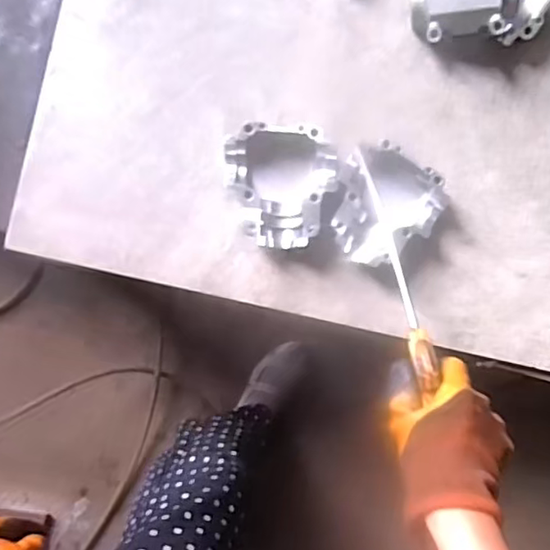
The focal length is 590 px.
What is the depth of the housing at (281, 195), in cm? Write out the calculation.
Opposite edges: (281, 126), (281, 251)
True span ≈ 15.5 cm
Span in the image = 251 − 126 = 125 px
Distance from the camera = focal length × true span ÷ span in the image = 590 × 15.5 ÷ 125 = 73.2 cm
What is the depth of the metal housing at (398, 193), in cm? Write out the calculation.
Opposite edges: (413, 160), (349, 261)
True span ≈ 15.4 cm
Span in the image = √((413 − 349)² + (261 − 160)²) = 120 px
Distance from the camera = focal length × true span ÷ span in the image = 590 × 15.4 ÷ 120 = 75.7 cm
